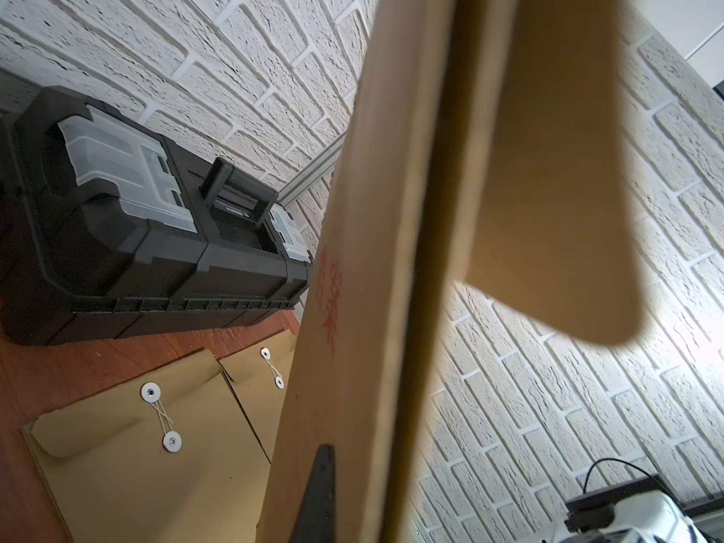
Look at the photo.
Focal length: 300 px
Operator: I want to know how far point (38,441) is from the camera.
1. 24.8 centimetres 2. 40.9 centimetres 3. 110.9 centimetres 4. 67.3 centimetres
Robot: 1
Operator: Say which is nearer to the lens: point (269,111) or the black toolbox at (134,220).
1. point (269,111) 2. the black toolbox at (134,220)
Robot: 2
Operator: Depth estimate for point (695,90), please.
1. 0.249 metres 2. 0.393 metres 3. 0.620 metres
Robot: 3
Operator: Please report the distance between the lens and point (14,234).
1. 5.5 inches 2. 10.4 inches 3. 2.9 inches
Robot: 2
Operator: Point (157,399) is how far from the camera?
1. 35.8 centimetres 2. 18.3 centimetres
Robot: 1
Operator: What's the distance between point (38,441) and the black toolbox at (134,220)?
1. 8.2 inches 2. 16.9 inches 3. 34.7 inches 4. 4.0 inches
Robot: 1
